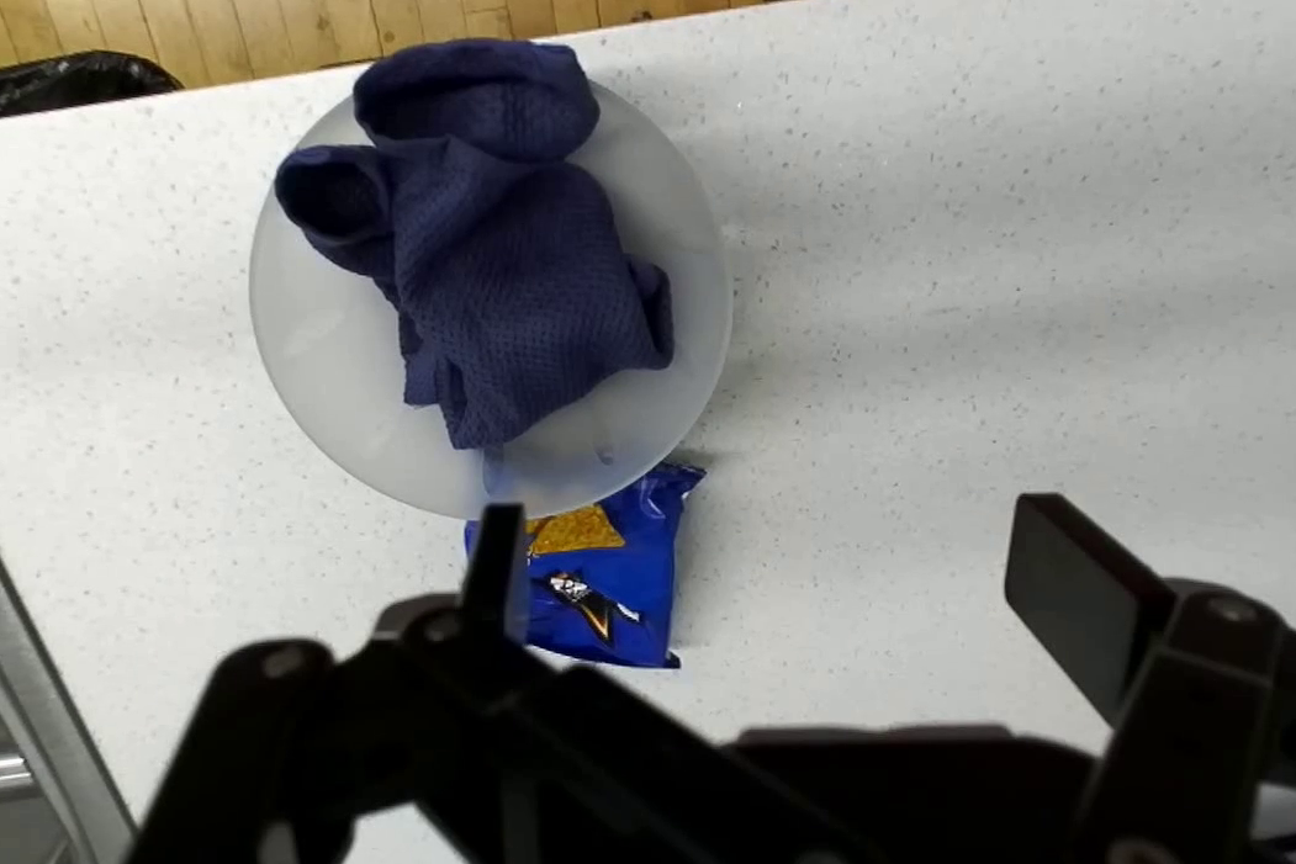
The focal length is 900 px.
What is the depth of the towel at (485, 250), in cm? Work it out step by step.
Real span ≈ 16.7 cm
Endpoints: (392, 56), (560, 407)
Span in the image = sqrt((560 - 392)^2 + (407 - 56)^2) = 389 px
Depth = focal length * real span / span in the image = 900 * 16.7 / 389 = 38.6 cm
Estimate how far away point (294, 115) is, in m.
0.420
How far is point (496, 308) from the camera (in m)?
0.401
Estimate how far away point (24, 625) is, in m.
0.535
